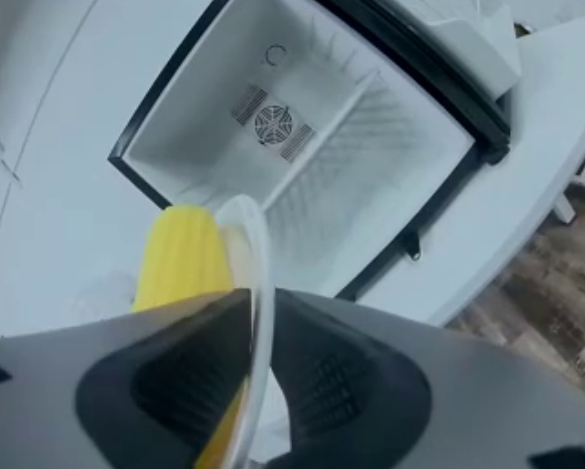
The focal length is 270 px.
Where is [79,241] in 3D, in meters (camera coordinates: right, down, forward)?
(-1.106, 0.101, 1.237)

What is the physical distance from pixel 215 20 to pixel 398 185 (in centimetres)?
40.1

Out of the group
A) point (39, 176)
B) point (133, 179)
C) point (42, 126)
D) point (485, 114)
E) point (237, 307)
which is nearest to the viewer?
point (237, 307)

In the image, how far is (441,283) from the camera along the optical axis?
341 millimetres

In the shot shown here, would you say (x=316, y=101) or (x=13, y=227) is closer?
(x=316, y=101)

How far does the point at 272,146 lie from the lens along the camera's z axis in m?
0.558

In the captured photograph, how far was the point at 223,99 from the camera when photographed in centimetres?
51.5

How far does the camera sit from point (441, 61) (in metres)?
0.280

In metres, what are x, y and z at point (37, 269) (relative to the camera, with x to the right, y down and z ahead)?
(-1.535, 0.323, 1.340)

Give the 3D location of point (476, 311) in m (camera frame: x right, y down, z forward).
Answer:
(0.703, 0.326, 1.013)

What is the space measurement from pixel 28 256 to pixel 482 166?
2140 mm

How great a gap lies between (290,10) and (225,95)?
0.783 feet

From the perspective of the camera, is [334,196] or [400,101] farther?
[334,196]

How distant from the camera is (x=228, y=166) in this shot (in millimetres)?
581

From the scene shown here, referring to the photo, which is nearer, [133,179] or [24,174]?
[133,179]

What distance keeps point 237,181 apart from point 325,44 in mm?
340

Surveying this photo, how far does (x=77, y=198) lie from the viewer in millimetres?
1144

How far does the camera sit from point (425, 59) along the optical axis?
0.931 feet

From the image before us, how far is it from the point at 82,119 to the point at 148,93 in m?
1.046

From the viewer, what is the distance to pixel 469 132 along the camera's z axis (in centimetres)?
34.8

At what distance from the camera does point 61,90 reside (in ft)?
3.034

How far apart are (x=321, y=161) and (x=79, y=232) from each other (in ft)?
4.407

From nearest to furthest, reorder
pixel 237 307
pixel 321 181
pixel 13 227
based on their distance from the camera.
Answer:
pixel 237 307 < pixel 321 181 < pixel 13 227
